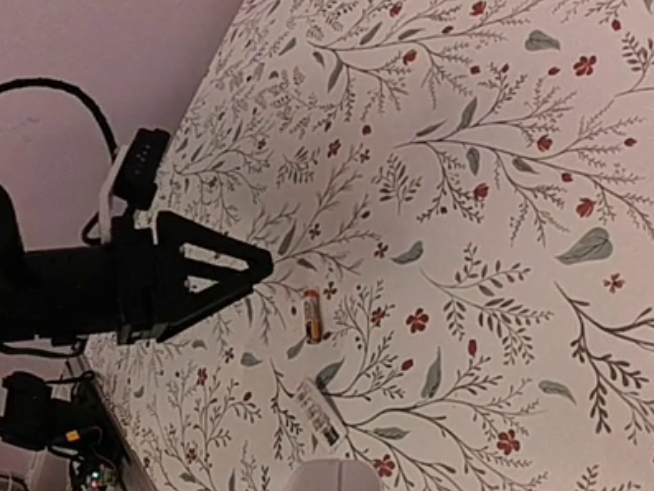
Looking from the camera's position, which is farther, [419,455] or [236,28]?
[236,28]

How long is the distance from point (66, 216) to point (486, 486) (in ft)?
2.351

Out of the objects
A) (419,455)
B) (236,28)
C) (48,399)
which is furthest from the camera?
(236,28)

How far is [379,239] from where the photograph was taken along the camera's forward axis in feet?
1.352

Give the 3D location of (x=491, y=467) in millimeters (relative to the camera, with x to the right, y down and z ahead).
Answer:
(91, 120, 283)

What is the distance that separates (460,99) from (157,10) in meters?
0.583

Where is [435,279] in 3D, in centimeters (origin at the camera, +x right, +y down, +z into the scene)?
(7.1, 2.2, 36.1)

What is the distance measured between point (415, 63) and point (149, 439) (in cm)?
46.2

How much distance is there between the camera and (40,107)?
0.726 metres

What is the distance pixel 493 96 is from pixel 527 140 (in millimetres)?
52

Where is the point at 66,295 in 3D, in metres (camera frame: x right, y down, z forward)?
(-0.152, 0.029, 0.305)

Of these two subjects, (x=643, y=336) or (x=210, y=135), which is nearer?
(x=643, y=336)

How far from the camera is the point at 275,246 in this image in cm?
50.9

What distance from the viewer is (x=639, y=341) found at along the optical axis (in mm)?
248

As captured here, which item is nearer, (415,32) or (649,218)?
(649,218)

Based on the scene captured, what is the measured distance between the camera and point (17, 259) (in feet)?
0.831

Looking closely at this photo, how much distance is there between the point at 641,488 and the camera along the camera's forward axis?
0.220 metres

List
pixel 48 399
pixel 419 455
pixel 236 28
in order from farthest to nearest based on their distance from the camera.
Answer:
1. pixel 236 28
2. pixel 48 399
3. pixel 419 455

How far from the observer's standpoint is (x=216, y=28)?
84.5 centimetres

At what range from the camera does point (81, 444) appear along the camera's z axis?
0.627 metres

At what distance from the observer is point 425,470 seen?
0.313 meters

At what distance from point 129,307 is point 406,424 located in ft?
0.593

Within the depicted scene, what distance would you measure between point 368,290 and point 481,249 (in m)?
0.096
